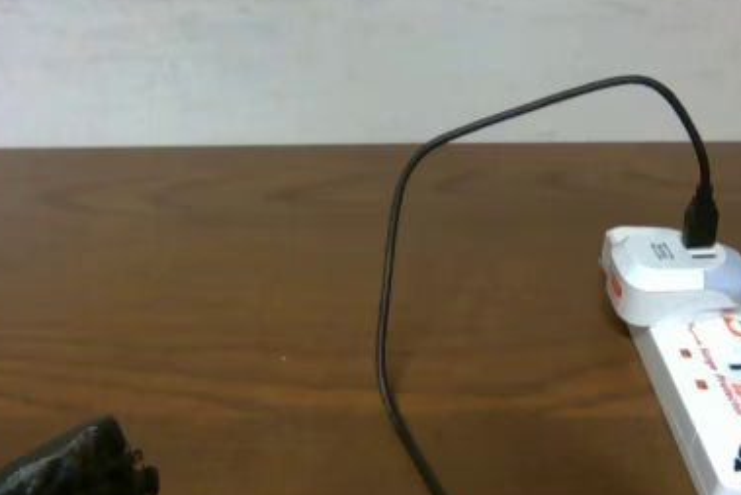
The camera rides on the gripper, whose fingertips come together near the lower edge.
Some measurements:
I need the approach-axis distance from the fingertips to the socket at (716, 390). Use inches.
Counting only the direction the gripper points, the socket at (716, 390) is ahead of the jaw tips by 6.6in.
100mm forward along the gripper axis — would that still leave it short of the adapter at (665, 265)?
Yes.
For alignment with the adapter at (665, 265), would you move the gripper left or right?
To line up with the adapter at (665, 265), the gripper must shift right.
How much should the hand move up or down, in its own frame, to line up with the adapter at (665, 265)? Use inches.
The up/down move of the end effector in its own frame that lines it up with the adapter at (665, 265) is 3.1in down.
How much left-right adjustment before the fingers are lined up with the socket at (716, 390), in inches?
The lateral move that lines the hand up with the socket at (716, 390) is 5.1in right.
